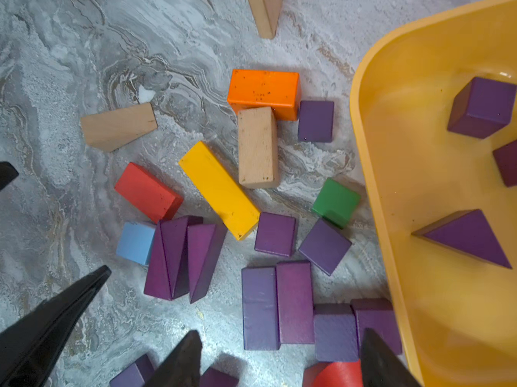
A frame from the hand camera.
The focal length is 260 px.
### Suppose this picture is shown in an ordinary, unmirrored preview. Does the purple brick at pixel [325, 245] appear on the left or right side of the purple cube at pixel [481, 113]?
left

### Is the purple cube at pixel [481, 113] lost if only the right half of the frame is kept?
no

### If this photo were flipped upside down, would the purple cube at pixel [481, 113] appear below the purple brick at pixel [325, 245]?
yes

### Which of the purple cube at pixel [481, 113] or the purple brick at pixel [325, 245] sits with a smaller gap to the image's upper border?
the purple cube

